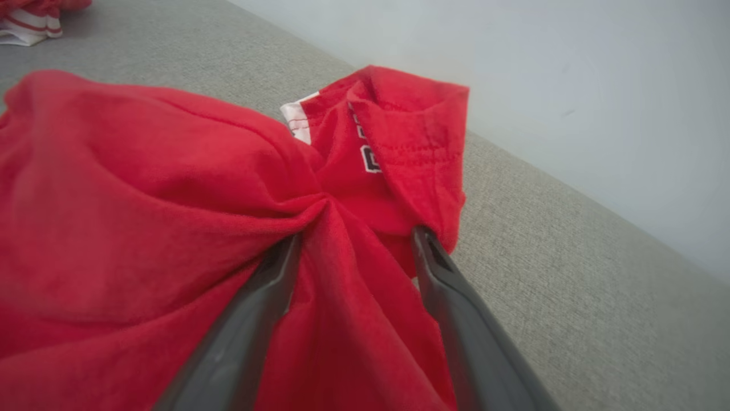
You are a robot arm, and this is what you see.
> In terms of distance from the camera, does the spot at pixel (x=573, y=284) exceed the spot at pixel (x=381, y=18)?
No
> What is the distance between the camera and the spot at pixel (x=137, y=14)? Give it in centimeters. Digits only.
24.5
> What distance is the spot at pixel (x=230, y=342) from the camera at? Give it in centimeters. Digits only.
6.1
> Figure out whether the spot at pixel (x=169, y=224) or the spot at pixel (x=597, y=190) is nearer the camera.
spot at pixel (x=169, y=224)
